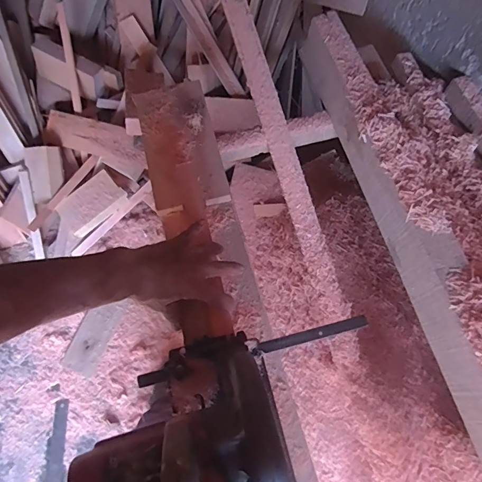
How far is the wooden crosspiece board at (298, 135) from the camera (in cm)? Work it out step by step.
Edges: (219, 153), (331, 120)
Real span ≈ 27.6 cm
Span in pixels = √((331 - 219)² + (153 - 120)²) = 117 px
Focal length ≈ 390 px
Distance = focal length × real span / span in pixels = 390 × 27.6 / 117 = 92.0 cm
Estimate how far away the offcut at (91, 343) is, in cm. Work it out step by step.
Edges: (125, 300), (87, 377)
Real span ≈ 28.1 cm
Span in pixels = √((125 - 87)² + (377 - 300)²) = 86 px
Distance = focal length × real span / span in pixels = 390 × 28.1 / 86 = 127.4 cm
